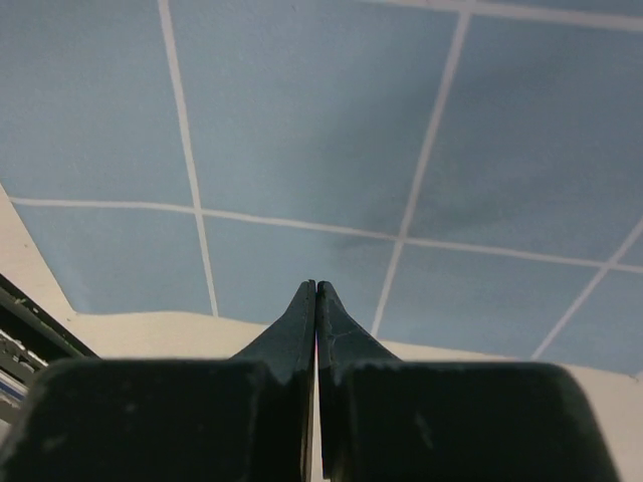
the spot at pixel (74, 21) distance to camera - 117 millimetres
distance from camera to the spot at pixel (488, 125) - 123 millimetres
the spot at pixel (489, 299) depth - 176 millimetres
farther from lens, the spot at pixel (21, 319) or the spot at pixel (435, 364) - The spot at pixel (21, 319)
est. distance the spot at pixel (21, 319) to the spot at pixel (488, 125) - 275 millimetres
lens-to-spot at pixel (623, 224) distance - 142 millimetres
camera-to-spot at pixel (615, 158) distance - 126 millimetres
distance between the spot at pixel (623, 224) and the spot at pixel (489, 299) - 58 millimetres
